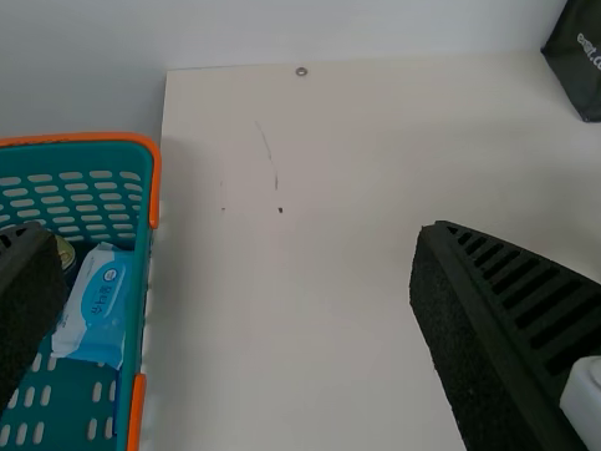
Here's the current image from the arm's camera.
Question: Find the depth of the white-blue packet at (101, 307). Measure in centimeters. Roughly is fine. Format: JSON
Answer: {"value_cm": 52}

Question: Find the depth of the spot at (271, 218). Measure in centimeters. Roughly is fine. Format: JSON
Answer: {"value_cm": 48}

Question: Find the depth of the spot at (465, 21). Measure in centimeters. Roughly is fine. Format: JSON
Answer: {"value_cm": 58}

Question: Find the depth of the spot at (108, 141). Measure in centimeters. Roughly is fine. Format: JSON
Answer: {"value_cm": 47}

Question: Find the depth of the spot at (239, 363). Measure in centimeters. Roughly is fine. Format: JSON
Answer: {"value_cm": 41}

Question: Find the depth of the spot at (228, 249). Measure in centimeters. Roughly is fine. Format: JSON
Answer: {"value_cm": 46}

